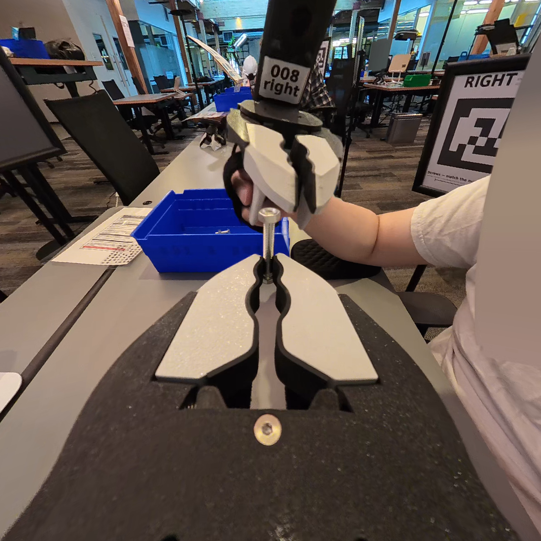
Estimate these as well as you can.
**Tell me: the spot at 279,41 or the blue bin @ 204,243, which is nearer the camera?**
spot at 279,41

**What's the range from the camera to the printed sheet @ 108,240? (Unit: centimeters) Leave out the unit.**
59.6

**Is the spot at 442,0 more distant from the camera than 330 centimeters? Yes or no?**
Yes

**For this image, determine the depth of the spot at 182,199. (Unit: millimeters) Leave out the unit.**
583

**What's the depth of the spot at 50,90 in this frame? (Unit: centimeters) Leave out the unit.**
424.9

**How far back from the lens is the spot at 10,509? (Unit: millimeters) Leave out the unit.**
226

